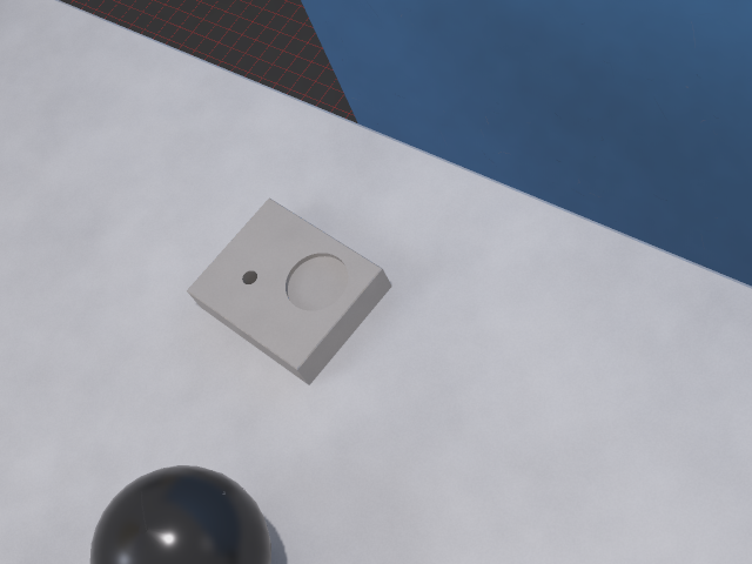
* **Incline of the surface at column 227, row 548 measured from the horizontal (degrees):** 52
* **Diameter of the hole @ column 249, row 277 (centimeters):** 0.7
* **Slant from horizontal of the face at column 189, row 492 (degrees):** 36
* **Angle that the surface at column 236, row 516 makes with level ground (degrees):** 62
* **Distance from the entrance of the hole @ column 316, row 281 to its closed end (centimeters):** 0.3
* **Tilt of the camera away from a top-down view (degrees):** 33
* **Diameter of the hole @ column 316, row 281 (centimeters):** 2.8
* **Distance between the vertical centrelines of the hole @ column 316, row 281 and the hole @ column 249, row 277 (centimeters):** 3.2
